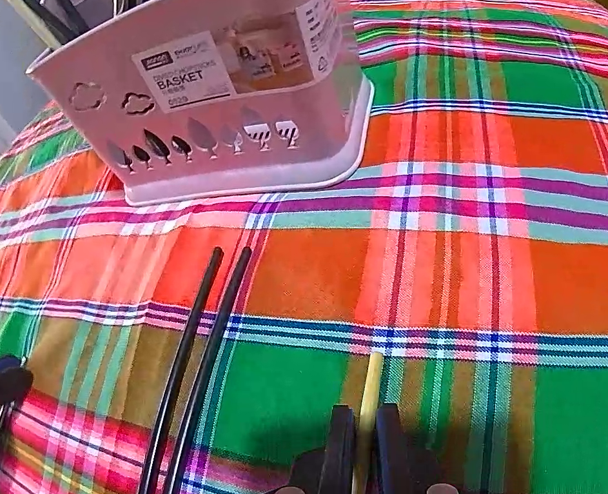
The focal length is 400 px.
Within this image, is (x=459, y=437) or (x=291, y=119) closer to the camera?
(x=459, y=437)

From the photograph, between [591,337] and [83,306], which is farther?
[83,306]

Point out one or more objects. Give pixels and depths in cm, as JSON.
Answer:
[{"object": "pale wooden chopstick", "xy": [372, 382], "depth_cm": 12.4}, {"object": "plaid tablecloth", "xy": [557, 272], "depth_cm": 12.4}, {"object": "pink utensil basket", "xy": [234, 143], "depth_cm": 18.4}]

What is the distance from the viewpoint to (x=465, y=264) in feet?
0.455

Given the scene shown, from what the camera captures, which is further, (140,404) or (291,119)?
(291,119)

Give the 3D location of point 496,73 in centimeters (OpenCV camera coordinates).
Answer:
(10.7, -10.8, 20.0)

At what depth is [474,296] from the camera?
0.130 metres

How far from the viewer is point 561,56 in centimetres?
19.8

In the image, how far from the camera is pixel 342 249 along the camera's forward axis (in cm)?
16.0

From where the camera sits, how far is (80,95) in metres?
0.162

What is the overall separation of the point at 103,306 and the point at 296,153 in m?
0.121

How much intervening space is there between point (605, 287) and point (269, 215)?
0.475 feet

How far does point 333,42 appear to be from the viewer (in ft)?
0.514

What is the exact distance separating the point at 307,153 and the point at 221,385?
0.354 feet

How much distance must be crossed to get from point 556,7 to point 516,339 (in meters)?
0.370

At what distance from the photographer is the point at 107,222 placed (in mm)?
223

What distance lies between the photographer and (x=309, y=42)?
136mm

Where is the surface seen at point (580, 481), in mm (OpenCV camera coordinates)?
(81, 67, 81)
